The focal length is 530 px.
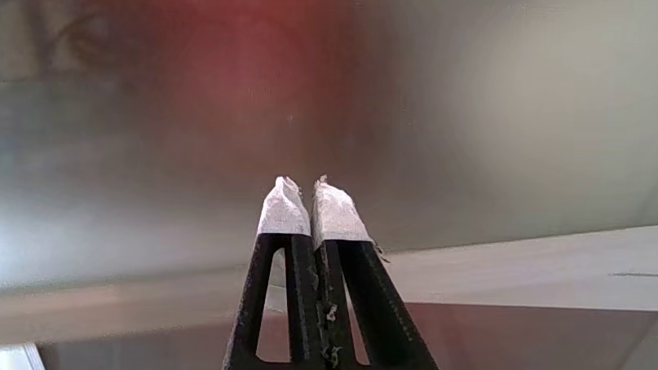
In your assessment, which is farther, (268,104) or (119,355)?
(119,355)

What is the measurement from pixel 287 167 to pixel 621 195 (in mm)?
196

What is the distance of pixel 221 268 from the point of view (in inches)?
12.67

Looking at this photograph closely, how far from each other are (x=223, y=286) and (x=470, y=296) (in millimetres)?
153

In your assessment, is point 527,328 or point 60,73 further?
point 527,328

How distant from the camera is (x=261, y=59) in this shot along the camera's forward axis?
252mm

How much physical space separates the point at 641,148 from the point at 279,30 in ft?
0.72

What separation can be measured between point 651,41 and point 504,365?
242mm

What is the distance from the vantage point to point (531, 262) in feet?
1.09

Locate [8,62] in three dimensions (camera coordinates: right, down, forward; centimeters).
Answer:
(-15.6, -6.0, 24.0)

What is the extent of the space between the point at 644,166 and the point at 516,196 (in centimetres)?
7.4

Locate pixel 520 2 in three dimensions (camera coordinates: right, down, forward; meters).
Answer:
(0.093, -0.090, 0.279)

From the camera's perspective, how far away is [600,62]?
305 mm

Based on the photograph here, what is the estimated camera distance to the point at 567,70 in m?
0.30

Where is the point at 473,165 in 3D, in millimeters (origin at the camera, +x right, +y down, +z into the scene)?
(77, -10, 299)

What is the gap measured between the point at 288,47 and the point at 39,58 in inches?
4.68

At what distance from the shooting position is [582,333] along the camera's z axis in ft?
1.28

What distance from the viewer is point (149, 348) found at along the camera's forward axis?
0.38 metres

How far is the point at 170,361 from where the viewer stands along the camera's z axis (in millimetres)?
393

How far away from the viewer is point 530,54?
29.0cm
